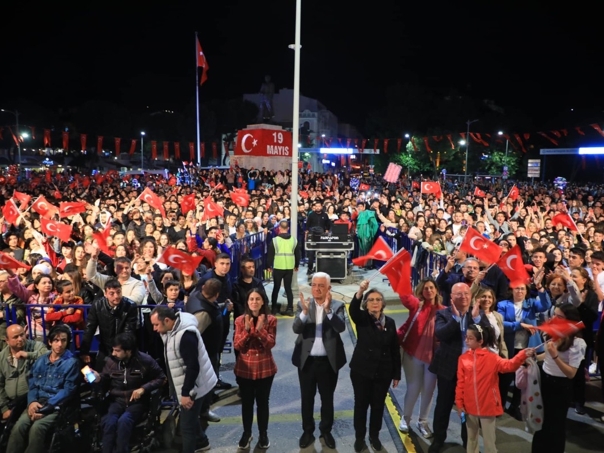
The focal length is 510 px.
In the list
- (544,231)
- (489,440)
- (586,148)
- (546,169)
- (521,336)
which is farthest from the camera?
(546,169)

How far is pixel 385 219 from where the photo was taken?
13265 millimetres

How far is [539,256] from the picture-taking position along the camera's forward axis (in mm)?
7296

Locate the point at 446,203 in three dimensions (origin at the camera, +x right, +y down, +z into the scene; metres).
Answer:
(5.23, -0.83, 18.17)

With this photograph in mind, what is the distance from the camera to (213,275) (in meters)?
6.38

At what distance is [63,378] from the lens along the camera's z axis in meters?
5.00

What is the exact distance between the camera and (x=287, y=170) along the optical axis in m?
30.9

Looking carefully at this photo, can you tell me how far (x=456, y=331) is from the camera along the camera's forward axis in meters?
4.93

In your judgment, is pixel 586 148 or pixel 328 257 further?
pixel 586 148

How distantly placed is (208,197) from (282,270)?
3.99m

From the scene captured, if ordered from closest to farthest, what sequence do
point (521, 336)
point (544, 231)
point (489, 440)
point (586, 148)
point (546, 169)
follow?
point (489, 440) → point (521, 336) → point (544, 231) → point (586, 148) → point (546, 169)

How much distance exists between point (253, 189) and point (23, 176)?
19.8 m

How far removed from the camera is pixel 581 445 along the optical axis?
5102mm

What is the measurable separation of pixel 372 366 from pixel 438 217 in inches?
348

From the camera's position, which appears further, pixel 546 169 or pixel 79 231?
pixel 546 169

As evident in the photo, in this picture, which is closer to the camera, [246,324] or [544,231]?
[246,324]

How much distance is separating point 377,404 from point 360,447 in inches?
17.4

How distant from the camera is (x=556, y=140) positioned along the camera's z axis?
5468cm

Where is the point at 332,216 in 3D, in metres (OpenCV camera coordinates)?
(0.86, -0.29, 14.18)

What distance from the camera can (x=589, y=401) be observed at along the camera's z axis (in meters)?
6.07

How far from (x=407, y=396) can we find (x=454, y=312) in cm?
108

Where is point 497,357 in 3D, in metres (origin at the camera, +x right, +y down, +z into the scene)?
(1.75, 1.17, 4.51)

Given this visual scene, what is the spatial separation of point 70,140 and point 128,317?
63.7 m
